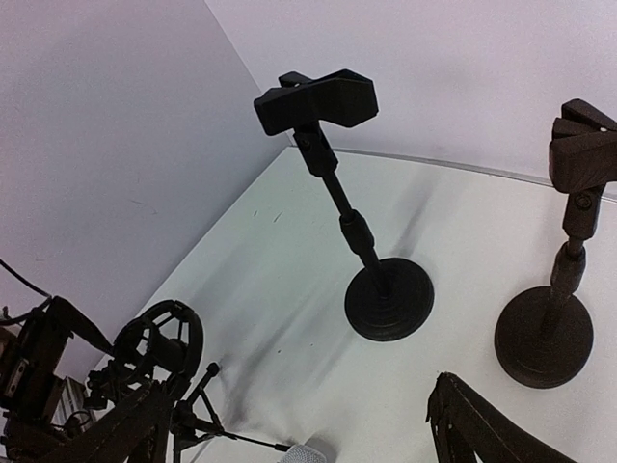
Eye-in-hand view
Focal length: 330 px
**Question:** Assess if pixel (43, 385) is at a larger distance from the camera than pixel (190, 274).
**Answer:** no

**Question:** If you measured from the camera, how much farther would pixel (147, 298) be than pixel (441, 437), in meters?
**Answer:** 0.548

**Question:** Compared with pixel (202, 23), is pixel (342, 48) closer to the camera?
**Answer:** yes

